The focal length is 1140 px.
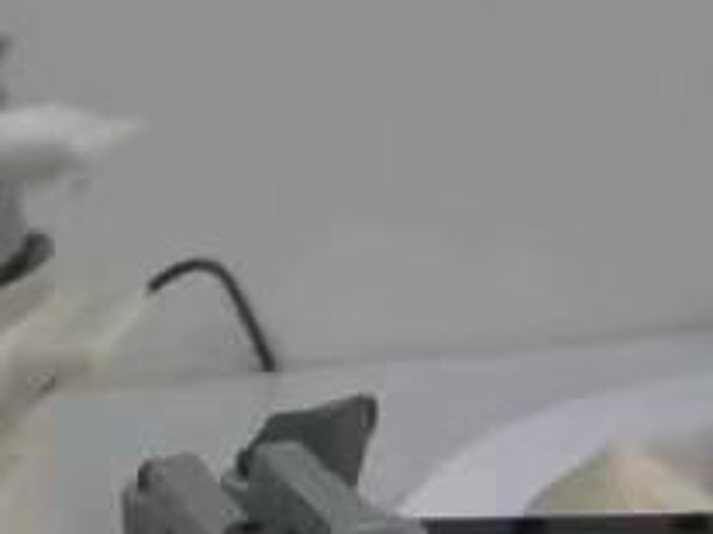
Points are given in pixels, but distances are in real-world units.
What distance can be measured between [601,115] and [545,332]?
14.3 cm

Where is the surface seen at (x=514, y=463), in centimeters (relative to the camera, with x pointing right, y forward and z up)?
(7.1, 50.4, -8.6)

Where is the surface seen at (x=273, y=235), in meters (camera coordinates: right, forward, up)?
(-0.048, 0.719, 0.020)

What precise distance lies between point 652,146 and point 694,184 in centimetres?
3.6

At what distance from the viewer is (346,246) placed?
71.7 centimetres

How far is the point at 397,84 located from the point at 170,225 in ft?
0.537

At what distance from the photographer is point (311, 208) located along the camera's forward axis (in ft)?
2.339

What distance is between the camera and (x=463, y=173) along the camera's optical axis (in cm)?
70.0

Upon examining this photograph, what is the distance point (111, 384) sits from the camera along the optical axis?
2.447ft

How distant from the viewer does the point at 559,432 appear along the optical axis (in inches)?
20.58

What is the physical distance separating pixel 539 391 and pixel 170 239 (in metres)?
0.247

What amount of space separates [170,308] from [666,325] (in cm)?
31.1

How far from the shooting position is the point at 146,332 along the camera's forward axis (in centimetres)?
74.2

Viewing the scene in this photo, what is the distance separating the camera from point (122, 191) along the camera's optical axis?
0.720 meters

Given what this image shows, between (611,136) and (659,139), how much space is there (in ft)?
0.101

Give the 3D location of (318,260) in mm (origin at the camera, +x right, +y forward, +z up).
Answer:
(-21, 721, 5)

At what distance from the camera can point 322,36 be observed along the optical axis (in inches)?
27.05

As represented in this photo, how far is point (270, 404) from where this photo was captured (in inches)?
26.51
